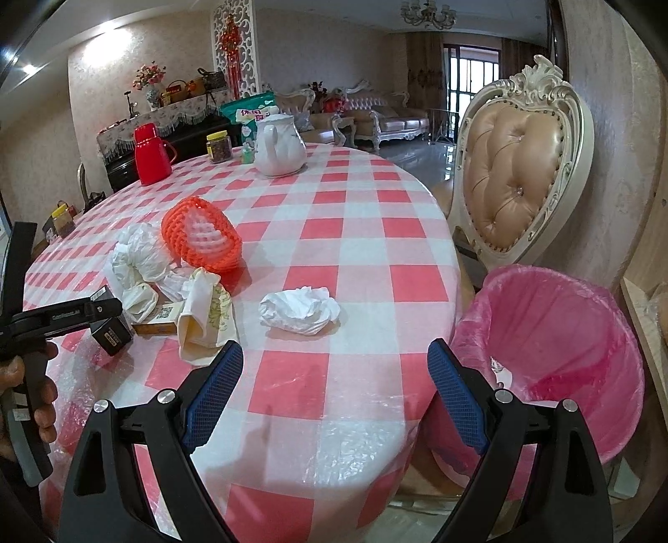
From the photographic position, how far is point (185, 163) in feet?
2.939

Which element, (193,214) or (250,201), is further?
(250,201)

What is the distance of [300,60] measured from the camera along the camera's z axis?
9.312ft

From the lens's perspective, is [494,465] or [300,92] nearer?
[494,465]

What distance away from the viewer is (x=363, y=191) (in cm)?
45.5

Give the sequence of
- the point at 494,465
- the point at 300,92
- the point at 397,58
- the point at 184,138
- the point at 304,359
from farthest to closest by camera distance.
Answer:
1. the point at 397,58
2. the point at 300,92
3. the point at 184,138
4. the point at 304,359
5. the point at 494,465

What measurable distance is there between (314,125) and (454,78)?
351.2 centimetres

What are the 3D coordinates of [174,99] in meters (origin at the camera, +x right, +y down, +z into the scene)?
(-1.681, -1.830, 1.797)

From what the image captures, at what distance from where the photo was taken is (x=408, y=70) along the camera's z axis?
406.3 centimetres

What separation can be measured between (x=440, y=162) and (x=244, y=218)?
12.867 feet

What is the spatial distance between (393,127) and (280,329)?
4.366 meters

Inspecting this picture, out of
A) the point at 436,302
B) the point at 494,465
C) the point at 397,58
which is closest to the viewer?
the point at 494,465

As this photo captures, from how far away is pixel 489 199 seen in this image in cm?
52.1

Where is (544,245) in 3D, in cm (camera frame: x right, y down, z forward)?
(39.4, -5.8, 36.6)

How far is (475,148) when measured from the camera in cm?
57.0

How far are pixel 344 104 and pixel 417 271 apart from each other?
410.2cm

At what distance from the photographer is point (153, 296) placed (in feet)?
0.691

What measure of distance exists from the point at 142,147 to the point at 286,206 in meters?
0.750

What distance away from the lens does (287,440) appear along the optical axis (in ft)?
0.480

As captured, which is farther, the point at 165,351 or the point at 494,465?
the point at 165,351

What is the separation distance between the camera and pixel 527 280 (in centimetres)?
24.1

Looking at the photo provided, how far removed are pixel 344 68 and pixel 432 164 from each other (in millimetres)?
2326

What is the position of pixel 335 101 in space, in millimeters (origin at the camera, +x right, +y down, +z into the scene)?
(-6, -2565, 3167)
